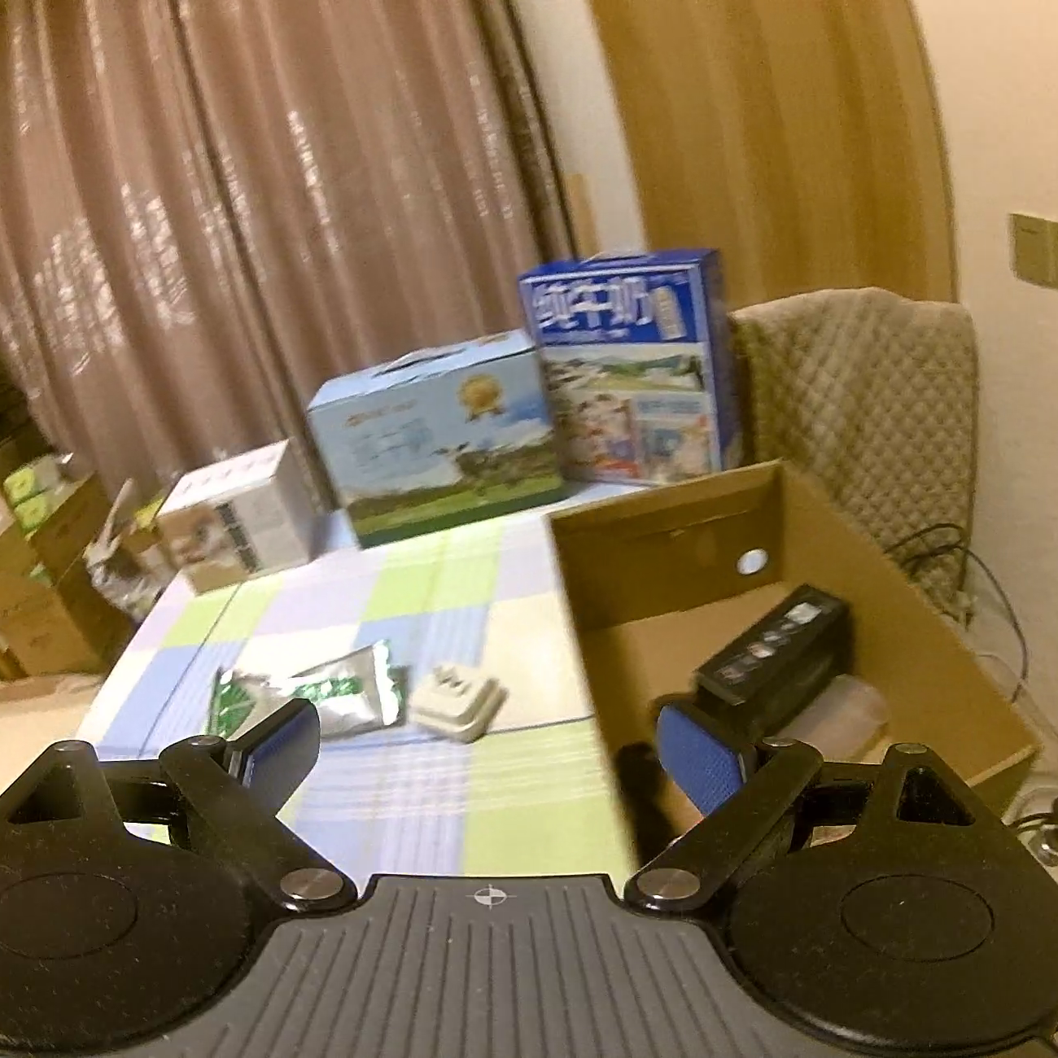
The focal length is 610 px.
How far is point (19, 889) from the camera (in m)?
0.044
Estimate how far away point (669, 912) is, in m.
0.053
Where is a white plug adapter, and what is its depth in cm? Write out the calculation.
Position in the image: (458, 702)
Endpoints: (419, 684), (492, 720)
Span in the image = √((492 - 419)² + (720 - 684)²) = 81 px
Physical span ≈ 6.9 cm
Distance from the camera = focal length · physical span / span in the image = 610 · 6.9 / 81 = 52.0 cm
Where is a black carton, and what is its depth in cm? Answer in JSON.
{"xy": [776, 652], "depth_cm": 36.5}
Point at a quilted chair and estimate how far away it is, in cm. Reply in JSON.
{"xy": [857, 391], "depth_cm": 69.7}
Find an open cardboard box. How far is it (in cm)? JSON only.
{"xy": [922, 627], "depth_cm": 29.9}
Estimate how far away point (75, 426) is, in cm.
159.9
